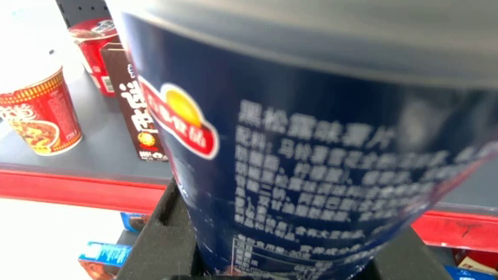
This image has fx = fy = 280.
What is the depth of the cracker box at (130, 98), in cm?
32.5
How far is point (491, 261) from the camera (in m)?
0.567
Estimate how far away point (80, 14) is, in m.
0.511
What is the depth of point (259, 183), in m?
0.047
